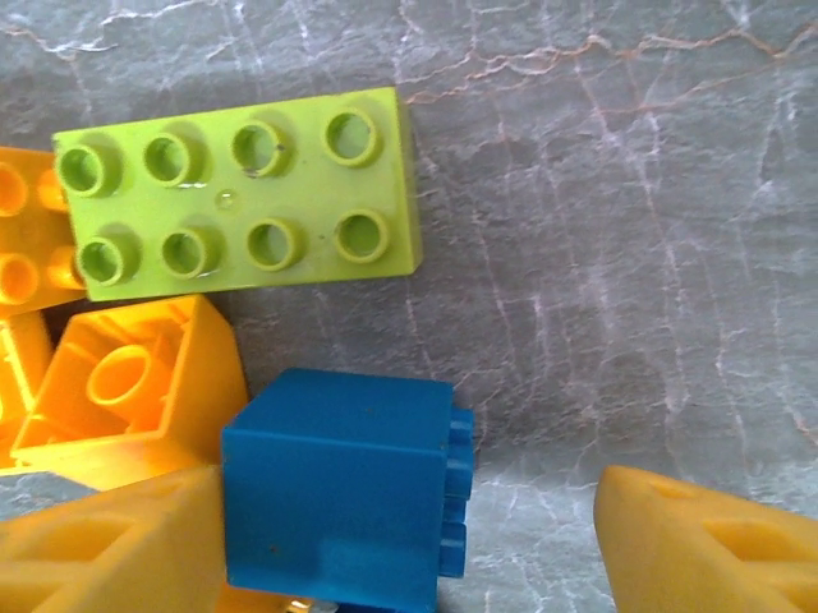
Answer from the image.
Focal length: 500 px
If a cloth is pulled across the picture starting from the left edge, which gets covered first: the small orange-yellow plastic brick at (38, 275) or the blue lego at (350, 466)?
the small orange-yellow plastic brick
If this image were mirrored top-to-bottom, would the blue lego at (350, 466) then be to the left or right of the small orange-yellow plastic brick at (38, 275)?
right
